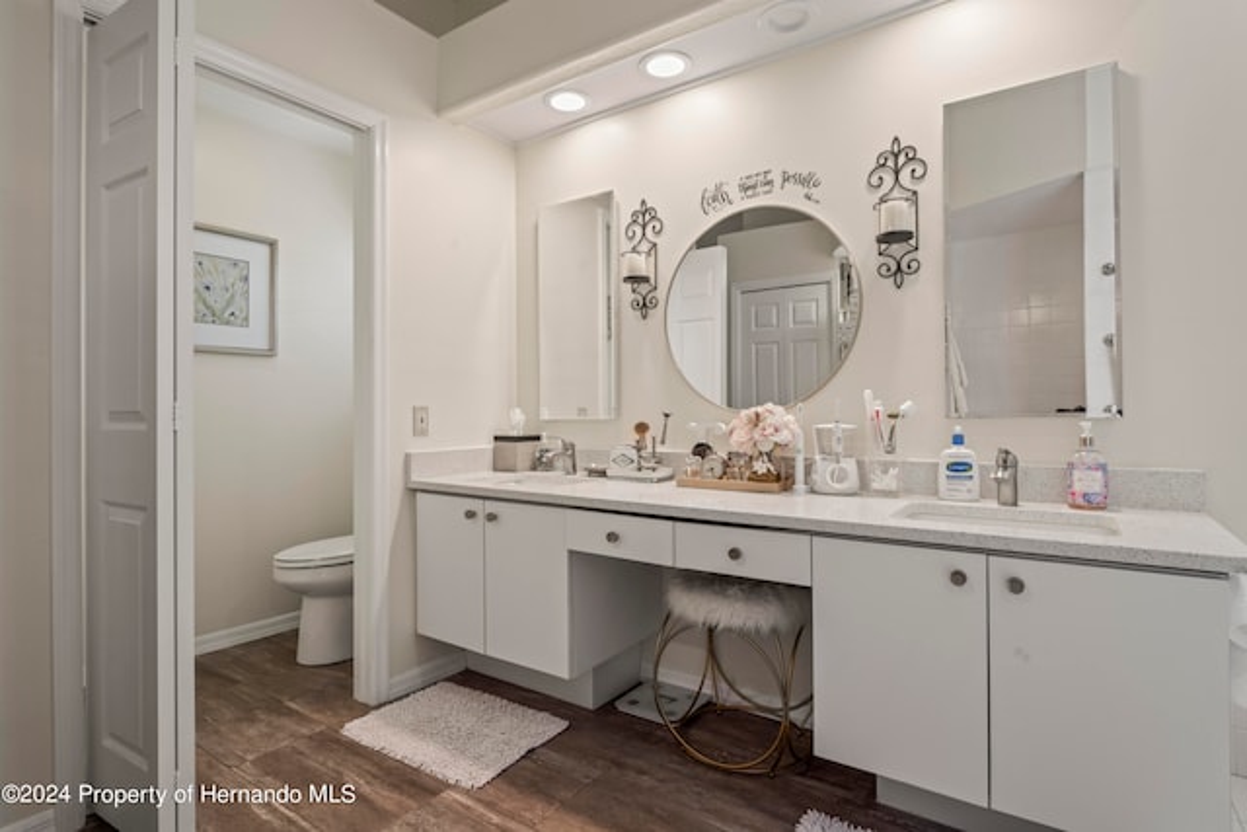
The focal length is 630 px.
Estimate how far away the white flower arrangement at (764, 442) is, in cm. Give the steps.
Opposite edges: (727, 438), (802, 438)
Physical size ~ 24.9 cm
Apparent size = 802 - 727 = 75 px
Distance from the camera = focal length * physical size / apparent size = 630 * 24.9 / 75 = 209.2 cm
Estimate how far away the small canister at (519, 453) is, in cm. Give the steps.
Opposite edges: (492, 447), (539, 447)
Physical size ~ 20.8 cm
Apparent size = 539 - 492 = 47 px
Distance from the camera = focal length * physical size / apparent size = 630 * 20.8 / 47 = 278.8 cm
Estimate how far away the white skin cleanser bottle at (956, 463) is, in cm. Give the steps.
Opposite edges: (958, 425), (957, 501)
Physical size ~ 22.1 cm
Apparent size = sqrt((958 - 957)**2 + (501 - 425)**2) = 76 px
Distance from the camera = focal length * physical size / apparent size = 630 * 22.1 / 76 = 183.2 cm
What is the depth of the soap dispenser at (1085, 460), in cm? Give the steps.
Opposite edges: (1088, 420), (1087, 509)
Physical size ~ 23.6 cm
Apparent size = sqrt((1088 - 1087)**2 + (509 - 420)**2) = 89 px
Distance from the camera = focal length * physical size / apparent size = 630 * 23.6 / 89 = 167.1 cm
